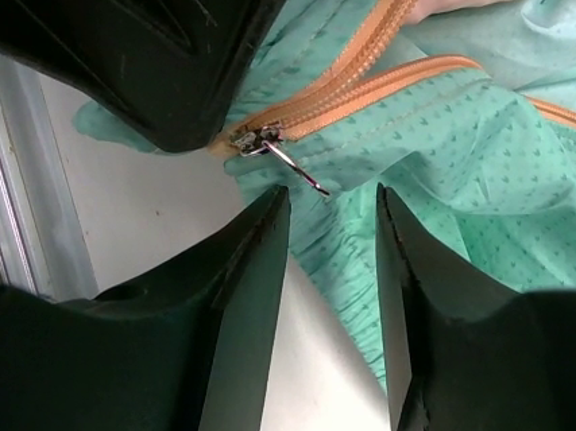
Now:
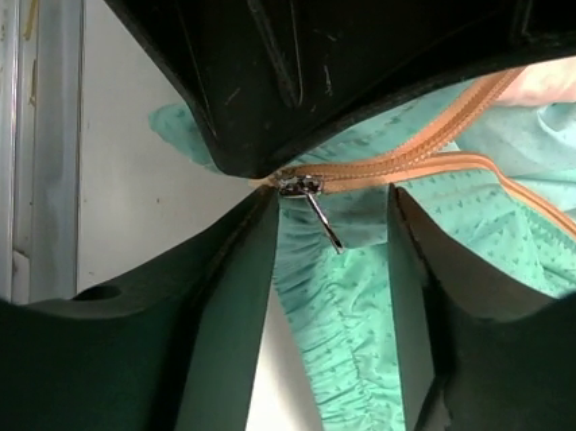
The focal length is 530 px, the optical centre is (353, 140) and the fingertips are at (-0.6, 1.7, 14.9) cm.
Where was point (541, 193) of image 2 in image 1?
[551, 98]
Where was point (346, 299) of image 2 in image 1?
[369, 249]
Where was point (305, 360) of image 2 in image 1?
[343, 320]
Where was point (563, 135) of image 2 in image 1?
[556, 30]
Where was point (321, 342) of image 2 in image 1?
[355, 299]
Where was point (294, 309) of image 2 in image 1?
[316, 269]
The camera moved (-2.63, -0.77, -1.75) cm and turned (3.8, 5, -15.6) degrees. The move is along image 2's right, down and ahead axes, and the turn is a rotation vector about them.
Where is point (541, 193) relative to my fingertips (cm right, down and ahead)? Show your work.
Match in image 1: (551, 98)
Lens distortion: small
With the camera's turn undone = (551, 98) rotated by (-3.8, -5, 15.6) degrees = (500, 181)
Parallax in x = 500 - 541 = -41 px
Pixels from centre = 500 - 353 = 147 px
Depth = (focal length · move right - pixels from centre · move ahead) / parallax = (530 · (-2.63) - 147 · (-1.75)) / (-41) = (-1393.9 - (-257.25)) / (-41) = -1136.65 / (-41) = 27.7 cm
Right of the camera = (x - centre x) · depth / focal length = (541 - 353) · 27.7 / 530 = 9.8 cm
Down from the camera = (y - centre y) · depth / focal length = (193 - 140) · 27.7 / 530 = 2.8 cm
Offset = (right, down, depth) - fingertips = (9.8, 2.8, 27.7) - (-0.6, 1.7, 14.9) = (10.4, 1.1, 12.8) cm
Is that point where the fingertips would close? no
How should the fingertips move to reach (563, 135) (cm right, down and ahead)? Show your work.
Match in image 1: (556, 30)
Lens distortion: small
With the camera's turn undone = (556, 30) rotated by (-3.8, -5, 15.6) degrees = (520, 119)
Parallax in x = 520 - 563 = -43 px
Pixels from centre = 520 - 353 = 167 px
Depth = (focal length · move right - pixels from centre · move ahead) / parallax = (530 · (-2.63) - 167 · (-1.75)) / (-43) = (-1393.9 - (-292.25)) / (-43) = -1101.65 / (-43) = 25.6 cm
Right of the camera = (x - centre x) · depth / focal length = (563 - 353) · 25.6 / 530 = 10.1 cm
Down from the camera = (y - centre y) · depth / focal length = (135 - 140) · 25.6 / 530 = -0.2 cm
Offset = (right, down, depth) - fingertips = (10.1, -0.2, 25.6) - (-0.6, 1.7, 14.9) = (10.7, -1.9, 10.7) cm
Is that point where the fingertips would close? no
